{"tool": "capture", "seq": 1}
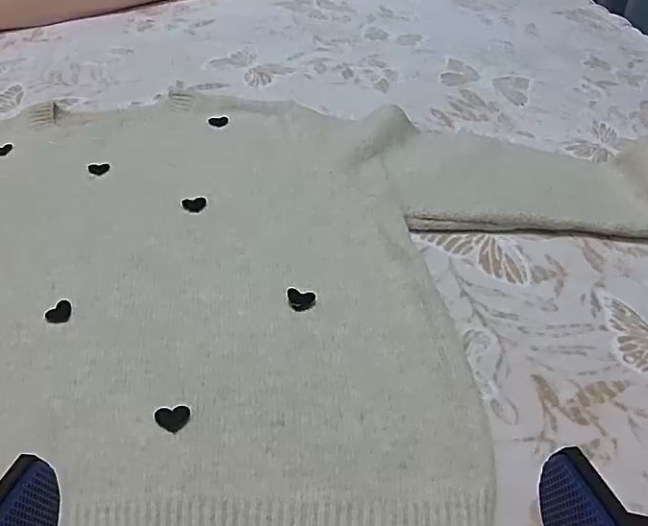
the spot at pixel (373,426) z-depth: 13.0 in
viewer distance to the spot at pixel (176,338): 14.8 in
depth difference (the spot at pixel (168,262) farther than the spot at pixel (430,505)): 5.4 in
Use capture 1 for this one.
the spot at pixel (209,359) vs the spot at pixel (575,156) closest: the spot at pixel (209,359)
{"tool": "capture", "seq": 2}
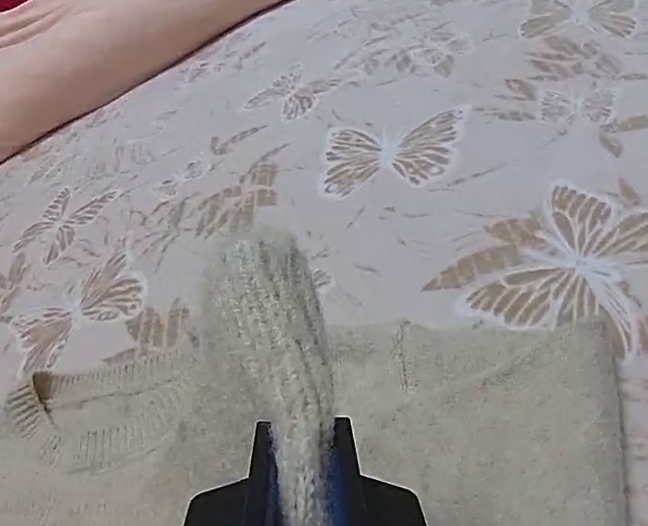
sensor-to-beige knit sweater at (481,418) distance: 9.8 in
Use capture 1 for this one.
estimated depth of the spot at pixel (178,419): 12.7 in
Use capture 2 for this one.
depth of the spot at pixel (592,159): 14.9 in
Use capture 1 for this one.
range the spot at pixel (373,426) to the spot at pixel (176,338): 5.4 in
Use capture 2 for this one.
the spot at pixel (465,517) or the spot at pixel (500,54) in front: the spot at pixel (465,517)
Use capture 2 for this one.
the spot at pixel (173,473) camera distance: 11.8 in
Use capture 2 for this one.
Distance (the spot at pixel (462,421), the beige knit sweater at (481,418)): 0.4 in
